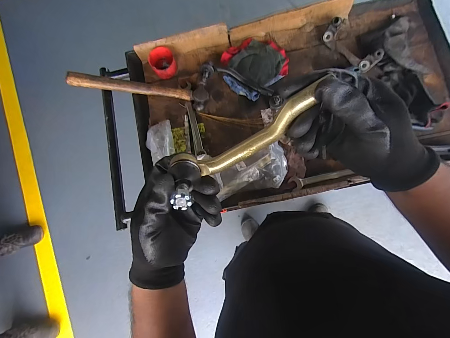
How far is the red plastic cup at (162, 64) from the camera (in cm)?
62.5
